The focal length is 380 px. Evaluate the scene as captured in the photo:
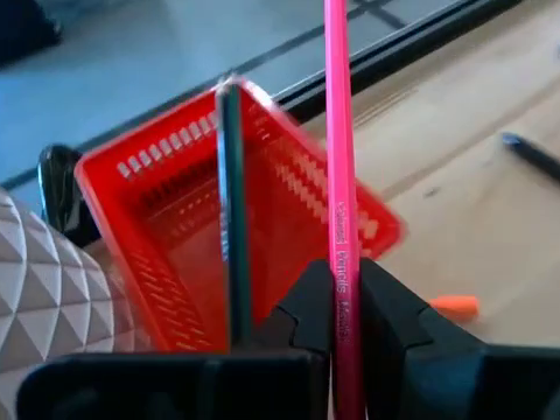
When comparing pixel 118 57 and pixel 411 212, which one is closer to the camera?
pixel 411 212

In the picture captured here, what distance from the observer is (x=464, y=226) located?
22.1 centimetres

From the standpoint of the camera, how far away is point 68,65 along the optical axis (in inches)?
82.09

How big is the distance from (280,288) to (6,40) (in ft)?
8.32

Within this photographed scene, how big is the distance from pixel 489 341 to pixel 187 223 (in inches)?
7.71

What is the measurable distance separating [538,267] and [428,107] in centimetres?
14.1

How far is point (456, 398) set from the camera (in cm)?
4.1

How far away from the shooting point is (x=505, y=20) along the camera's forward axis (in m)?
0.32

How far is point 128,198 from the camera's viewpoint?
0.867ft

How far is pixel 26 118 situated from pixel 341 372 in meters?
2.22

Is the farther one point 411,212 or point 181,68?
point 181,68

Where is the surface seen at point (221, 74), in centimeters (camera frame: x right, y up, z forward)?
(-27.3, 64.1, 180.9)

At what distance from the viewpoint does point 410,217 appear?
231 millimetres

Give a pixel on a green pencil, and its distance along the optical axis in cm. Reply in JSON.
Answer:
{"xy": [230, 222], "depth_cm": 20.3}

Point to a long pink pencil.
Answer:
(335,139)

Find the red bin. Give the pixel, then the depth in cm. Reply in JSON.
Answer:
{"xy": [186, 200], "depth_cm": 27.4}

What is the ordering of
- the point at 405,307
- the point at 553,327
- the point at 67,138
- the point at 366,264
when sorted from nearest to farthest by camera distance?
the point at 405,307 → the point at 366,264 → the point at 553,327 → the point at 67,138

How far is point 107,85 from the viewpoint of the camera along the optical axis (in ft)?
6.29

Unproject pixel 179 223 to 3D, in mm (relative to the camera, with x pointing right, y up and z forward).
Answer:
(-68, -9, 264)

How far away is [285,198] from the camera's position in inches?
10.02
